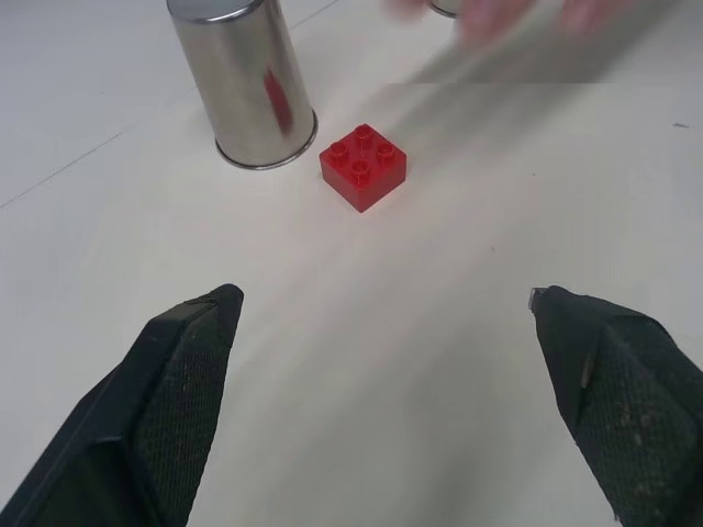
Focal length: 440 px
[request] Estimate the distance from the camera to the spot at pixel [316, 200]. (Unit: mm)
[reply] ~236 mm
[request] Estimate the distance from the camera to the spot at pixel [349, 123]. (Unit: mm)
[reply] ~261 mm
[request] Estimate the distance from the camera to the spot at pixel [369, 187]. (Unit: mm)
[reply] ~218 mm
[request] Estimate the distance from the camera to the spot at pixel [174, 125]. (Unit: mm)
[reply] ~277 mm
